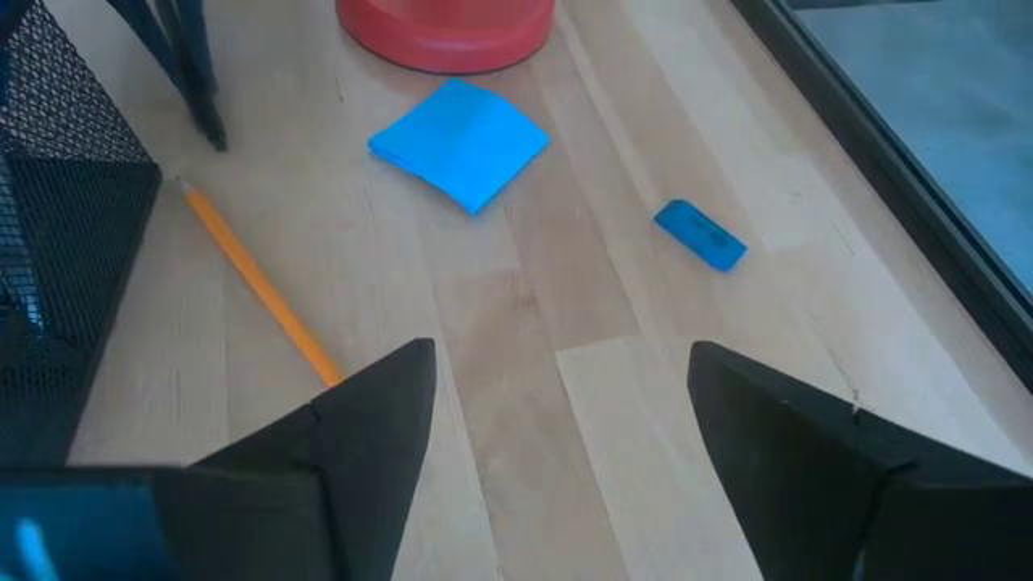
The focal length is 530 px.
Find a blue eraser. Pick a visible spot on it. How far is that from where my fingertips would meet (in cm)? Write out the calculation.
Where the fingertips would meet: pixel (565, 380), depth ~ 10.9 cm
Blue eraser: pixel (701, 234), depth ~ 28.9 cm
Ahead = object depth - fingertip depth = 28.9 - 10.9 = 18.0 cm
Right of the fingertips ~ 9.2 cm
Down from the fingertips ~ -4.9 cm
Distance = sqrt(ahead**2 + right**2 + down**2) = sqrt(18.0**2 + 9.2**2 + (-4.9)**2) = 20.8 cm
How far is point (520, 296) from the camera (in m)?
0.26
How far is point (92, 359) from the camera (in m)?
0.21
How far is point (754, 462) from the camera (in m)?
0.08
